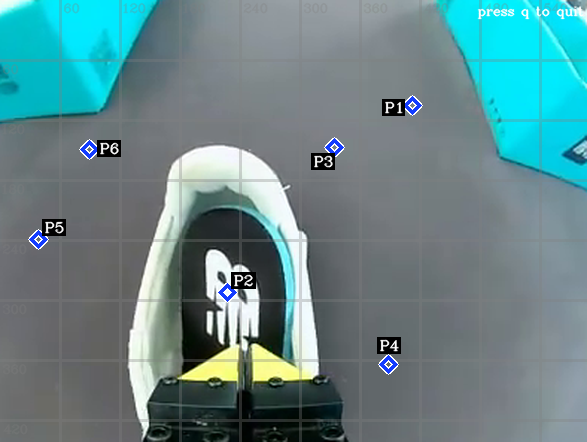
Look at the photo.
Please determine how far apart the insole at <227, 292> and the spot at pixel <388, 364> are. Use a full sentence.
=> The Euclidean distance from the insole at <227, 292> to the spot at pixel <388, 364> measures 14.9 cm.
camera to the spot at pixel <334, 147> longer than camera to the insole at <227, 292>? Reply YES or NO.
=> YES
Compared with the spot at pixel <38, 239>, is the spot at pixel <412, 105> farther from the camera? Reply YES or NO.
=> YES
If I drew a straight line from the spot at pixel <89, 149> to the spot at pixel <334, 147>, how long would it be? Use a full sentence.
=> In the real scene, the spot at pixel <89, 149> and the spot at pixel <334, 147> are separated by 21.7 cm, point to point.
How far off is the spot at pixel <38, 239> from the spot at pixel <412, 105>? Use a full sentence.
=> As the crow flies, the spot at pixel <412, 105> to the spot at pixel <38, 239> is 37.3 cm.
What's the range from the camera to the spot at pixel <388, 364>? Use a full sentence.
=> From where the picture was taken, the spot at pixel <388, 364> is about 20.9 cm away.
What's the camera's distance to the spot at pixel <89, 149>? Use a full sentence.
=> The camera sees the spot at pixel <89, 149> at a depth of 23.3 cm.
